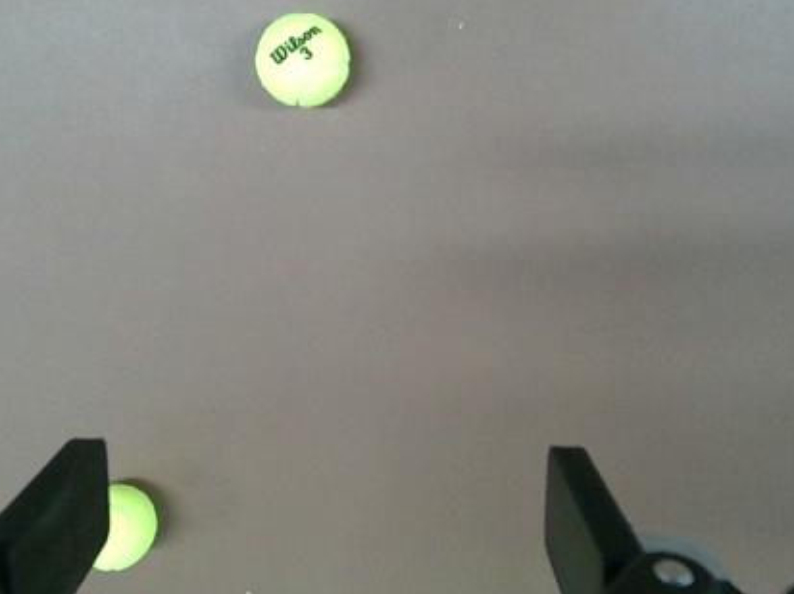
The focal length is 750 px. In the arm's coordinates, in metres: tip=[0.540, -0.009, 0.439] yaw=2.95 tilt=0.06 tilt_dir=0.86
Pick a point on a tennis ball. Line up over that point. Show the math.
Tennis ball: at (302, 58)
Spot straight below the gripper: (378, 207)
Error right in the picture ≈ -0.050 m
Error up in the picture ≈ 0.116 m
Picture right, in the arm's axes = (cos(yaw), sin(yaw)) = (cos(2.95), sin(2.95)) = (-0.982, 0.190)
Picture up, in the arm's axes = (-sin(yaw), cos(yaw)) = (-0.190, -0.982)
Move = error right × picture right + error up × picture up = -0.050 × (-0.982, 0.190) + 0.116 × (-0.190, -0.982) = (0.027, -0.123) m
New position = tip + move = (0.540, -0.009) + (0.027, -0.123) = (0.567, -0.132) m
Length of the move = √(0.027² + (-0.123)²) = 0.126 m
Already lined up (within 0.02 m)? 0.126 ≥ 0.02, so no
